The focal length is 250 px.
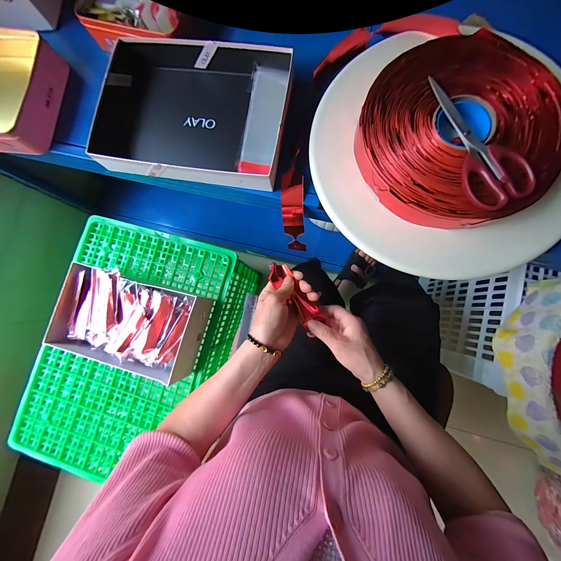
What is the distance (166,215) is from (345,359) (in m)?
0.923

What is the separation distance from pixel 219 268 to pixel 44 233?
33.44 inches

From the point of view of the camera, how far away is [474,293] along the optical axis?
0.594m

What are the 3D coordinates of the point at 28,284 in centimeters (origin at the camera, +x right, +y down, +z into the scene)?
(-98.5, 1.7, 95.9)

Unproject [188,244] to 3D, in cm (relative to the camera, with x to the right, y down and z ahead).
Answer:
(-25.4, -9.9, 67.7)

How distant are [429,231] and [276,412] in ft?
1.105

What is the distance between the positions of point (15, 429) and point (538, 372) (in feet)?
3.789

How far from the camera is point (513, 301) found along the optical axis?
0.473 metres

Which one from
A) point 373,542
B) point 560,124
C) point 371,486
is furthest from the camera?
point 560,124

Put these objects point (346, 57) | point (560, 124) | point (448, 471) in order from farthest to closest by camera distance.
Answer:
1. point (346, 57)
2. point (560, 124)
3. point (448, 471)

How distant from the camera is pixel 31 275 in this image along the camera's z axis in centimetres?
96.7

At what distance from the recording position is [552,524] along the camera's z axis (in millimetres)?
783

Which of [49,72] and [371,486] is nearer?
[371,486]

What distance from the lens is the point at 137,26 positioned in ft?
1.353

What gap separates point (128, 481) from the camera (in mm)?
242

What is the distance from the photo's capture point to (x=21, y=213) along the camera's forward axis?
876 mm

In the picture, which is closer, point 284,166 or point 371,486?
point 371,486

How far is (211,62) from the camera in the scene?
1.441 ft

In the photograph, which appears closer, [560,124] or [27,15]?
[560,124]

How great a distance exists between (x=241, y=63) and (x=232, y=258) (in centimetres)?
39.8

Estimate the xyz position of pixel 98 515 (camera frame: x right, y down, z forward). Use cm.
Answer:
(-15.5, 20.0, 20.9)

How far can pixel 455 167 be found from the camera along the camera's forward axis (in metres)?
0.333

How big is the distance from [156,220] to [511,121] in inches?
41.46
